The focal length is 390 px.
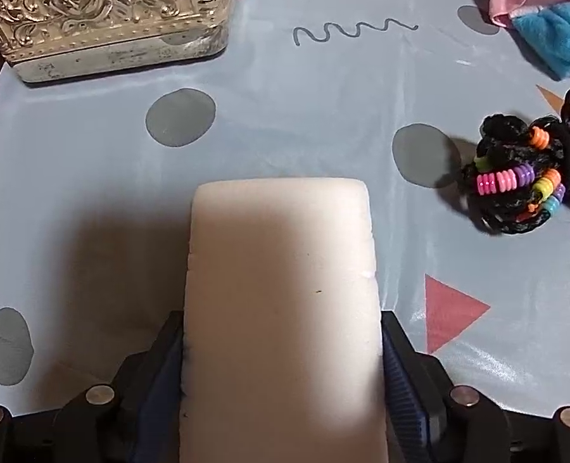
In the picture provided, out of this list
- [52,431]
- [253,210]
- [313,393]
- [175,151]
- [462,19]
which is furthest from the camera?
[462,19]

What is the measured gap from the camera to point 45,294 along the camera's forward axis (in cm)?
12.5

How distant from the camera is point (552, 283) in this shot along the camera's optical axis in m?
0.122

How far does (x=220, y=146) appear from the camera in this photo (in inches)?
5.83

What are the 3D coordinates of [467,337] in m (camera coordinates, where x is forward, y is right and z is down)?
(0.117, 0.061, 0.036)

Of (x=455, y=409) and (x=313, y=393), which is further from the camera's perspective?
(x=313, y=393)

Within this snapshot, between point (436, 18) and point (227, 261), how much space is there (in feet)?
0.576

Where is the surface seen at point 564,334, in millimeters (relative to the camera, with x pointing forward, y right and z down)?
(114, 104, 40)

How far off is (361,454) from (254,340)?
43 millimetres

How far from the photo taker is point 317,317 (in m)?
0.103

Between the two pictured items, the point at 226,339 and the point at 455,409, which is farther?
the point at 226,339

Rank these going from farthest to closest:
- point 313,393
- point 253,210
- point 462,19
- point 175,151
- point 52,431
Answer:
point 462,19 → point 175,151 → point 253,210 → point 313,393 → point 52,431

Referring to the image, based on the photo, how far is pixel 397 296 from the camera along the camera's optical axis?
0.124m

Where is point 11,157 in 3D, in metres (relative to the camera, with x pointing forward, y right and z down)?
(0.150, -0.131, -0.034)

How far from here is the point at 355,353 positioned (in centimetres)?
9.8

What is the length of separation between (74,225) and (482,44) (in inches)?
8.50

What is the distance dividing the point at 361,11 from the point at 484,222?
5.05 inches

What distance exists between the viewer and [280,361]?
99 mm

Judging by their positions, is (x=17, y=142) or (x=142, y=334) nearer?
(x=142, y=334)

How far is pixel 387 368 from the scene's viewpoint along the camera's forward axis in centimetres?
9.5

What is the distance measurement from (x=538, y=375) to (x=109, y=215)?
6.62 inches

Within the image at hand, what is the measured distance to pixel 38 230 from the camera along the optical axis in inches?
5.34

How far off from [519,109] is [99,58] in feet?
0.657
